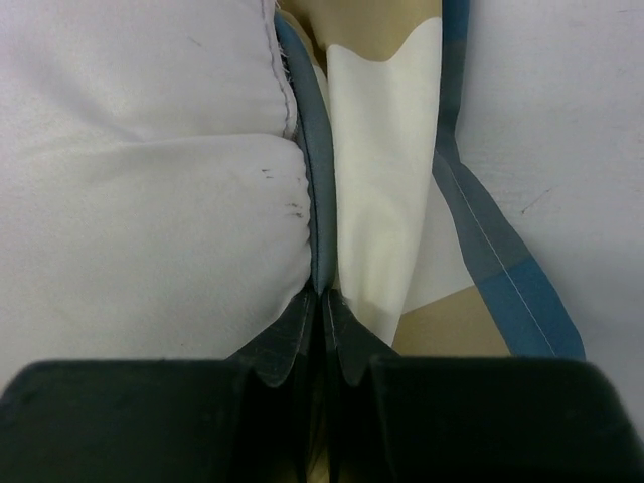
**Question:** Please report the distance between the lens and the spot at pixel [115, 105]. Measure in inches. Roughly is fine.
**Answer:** 5

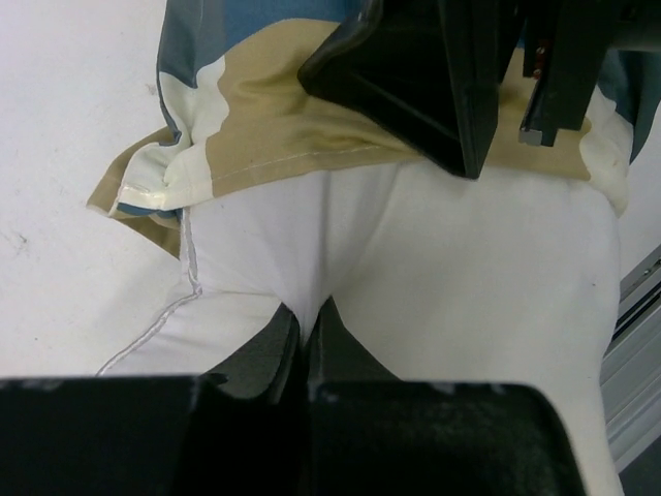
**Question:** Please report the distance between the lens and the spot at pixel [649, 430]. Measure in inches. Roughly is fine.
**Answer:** 15

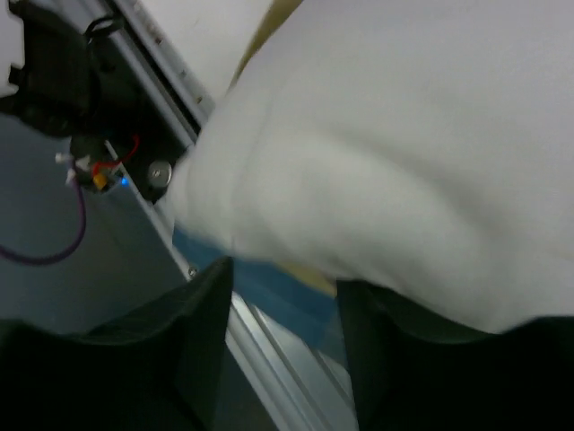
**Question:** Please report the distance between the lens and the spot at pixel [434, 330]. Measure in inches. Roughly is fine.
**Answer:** 3

